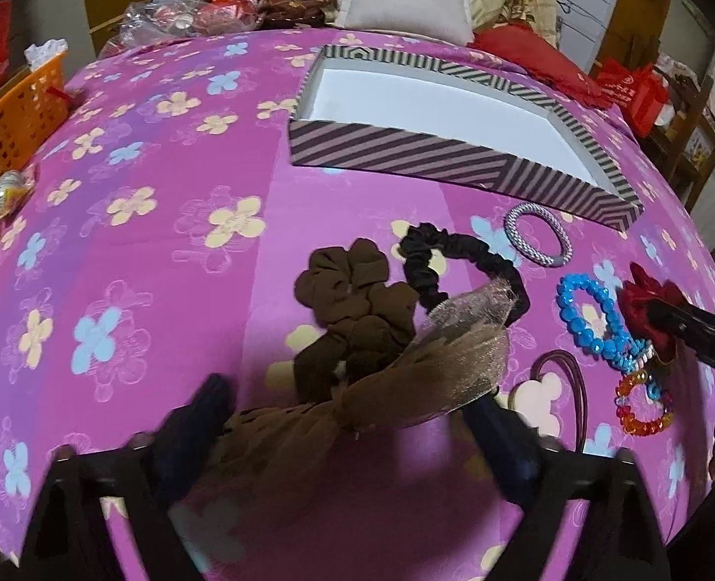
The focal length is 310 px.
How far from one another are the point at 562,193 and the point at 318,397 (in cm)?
23.4

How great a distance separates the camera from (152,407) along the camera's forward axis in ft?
0.36

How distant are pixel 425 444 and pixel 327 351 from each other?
5.8cm

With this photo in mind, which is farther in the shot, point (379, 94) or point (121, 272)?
point (379, 94)

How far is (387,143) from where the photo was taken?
180 millimetres

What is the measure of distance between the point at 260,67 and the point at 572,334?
43.9 cm

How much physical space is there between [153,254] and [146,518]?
0.499ft

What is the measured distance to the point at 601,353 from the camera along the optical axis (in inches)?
5.86

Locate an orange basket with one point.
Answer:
(6, 129)

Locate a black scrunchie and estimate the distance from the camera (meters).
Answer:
(473, 254), 0.164 meters

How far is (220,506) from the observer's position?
0.303 feet

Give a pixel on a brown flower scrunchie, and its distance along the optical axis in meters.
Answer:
(349,293), 0.132 meters

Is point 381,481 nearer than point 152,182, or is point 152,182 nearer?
point 381,481

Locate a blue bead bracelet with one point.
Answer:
(567, 308)

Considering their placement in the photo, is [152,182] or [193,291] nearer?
[193,291]

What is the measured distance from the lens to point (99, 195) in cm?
17.2

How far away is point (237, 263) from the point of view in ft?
0.50

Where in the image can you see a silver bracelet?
[560,259]

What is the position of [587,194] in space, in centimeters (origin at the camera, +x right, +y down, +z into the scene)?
(19.2, -8.1, 19.3)

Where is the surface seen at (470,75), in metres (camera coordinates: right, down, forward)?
(0.148, -0.277, 0.305)

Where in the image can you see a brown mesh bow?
(378, 388)

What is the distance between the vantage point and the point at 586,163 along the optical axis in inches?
10.50

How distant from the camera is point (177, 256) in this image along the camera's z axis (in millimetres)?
151
